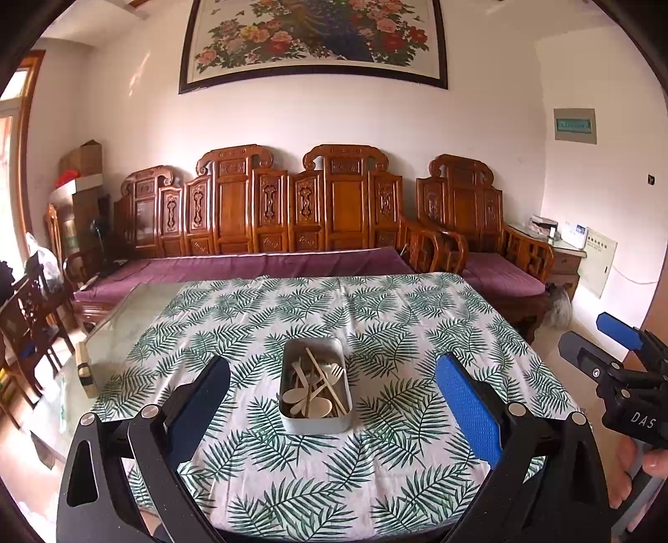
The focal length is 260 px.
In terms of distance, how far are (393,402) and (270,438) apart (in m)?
0.24

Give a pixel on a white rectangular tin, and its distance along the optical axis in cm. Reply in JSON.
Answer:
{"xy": [316, 420], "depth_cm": 36.2}

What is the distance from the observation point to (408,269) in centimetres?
128.3

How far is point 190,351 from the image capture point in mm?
557

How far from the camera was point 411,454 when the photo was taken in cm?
34.3

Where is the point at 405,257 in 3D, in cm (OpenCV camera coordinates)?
(40.6, -15.0, 141.0)

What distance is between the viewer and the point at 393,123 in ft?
4.46

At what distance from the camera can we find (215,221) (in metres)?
1.46

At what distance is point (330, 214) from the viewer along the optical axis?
1.50 metres

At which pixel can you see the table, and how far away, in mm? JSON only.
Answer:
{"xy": [397, 318], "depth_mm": 708}

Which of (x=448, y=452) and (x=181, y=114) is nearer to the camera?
(x=448, y=452)

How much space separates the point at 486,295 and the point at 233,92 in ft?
6.17

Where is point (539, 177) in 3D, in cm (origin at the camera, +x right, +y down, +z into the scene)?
(172.1, -89.5, 148.9)

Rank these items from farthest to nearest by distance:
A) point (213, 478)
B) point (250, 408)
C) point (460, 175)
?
point (460, 175), point (250, 408), point (213, 478)

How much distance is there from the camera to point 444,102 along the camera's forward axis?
128.9cm

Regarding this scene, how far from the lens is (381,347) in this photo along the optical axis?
59.7 cm

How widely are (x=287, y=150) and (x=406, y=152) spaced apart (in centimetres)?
74.8

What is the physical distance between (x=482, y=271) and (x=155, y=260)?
2.01 meters

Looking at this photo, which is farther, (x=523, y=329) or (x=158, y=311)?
(x=523, y=329)
